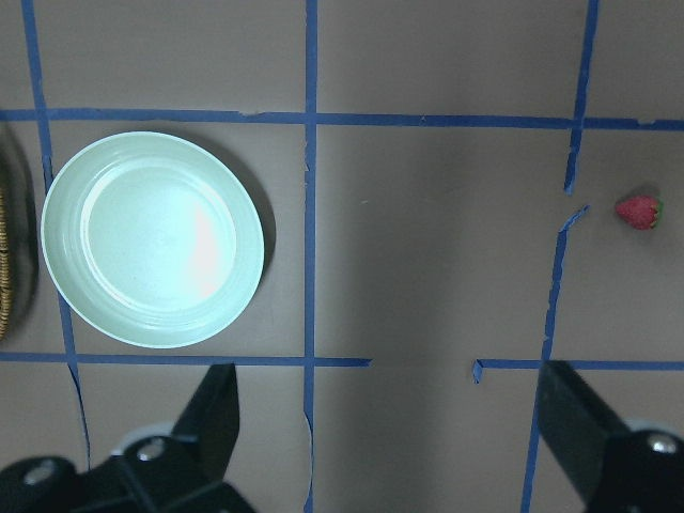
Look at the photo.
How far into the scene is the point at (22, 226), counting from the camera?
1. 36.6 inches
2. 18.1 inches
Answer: 2
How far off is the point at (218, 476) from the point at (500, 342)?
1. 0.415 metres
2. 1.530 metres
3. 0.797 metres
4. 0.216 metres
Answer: 1
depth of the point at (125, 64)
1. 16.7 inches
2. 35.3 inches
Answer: 1
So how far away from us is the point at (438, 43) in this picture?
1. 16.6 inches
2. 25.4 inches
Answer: 1
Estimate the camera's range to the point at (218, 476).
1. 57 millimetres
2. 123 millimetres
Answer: 2
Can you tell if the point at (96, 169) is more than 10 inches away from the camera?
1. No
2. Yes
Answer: 2
